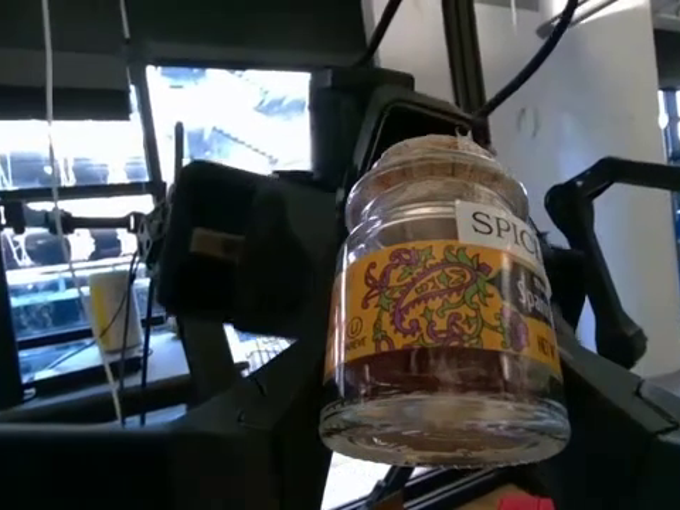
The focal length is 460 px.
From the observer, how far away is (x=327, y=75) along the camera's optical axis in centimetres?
26.3

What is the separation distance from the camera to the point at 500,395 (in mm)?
64

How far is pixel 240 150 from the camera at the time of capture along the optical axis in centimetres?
247.8

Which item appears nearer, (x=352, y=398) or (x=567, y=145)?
(x=352, y=398)

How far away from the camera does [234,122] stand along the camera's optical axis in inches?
97.04

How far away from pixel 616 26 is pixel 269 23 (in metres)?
1.805

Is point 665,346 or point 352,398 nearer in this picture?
point 352,398

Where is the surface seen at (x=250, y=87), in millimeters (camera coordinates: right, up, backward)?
(-464, 879, -2458)

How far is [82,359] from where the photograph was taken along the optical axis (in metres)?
0.960

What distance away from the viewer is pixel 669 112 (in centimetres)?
292.0

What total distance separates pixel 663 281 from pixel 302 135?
2.153m

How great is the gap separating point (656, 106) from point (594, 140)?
0.335 metres

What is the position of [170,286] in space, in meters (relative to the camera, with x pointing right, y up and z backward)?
(-0.065, -0.012, -0.184)

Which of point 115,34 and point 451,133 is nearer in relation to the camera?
point 451,133

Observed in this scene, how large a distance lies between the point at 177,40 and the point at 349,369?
262.2cm

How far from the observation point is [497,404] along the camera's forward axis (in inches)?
2.52

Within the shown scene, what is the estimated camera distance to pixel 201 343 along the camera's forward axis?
20.14 inches
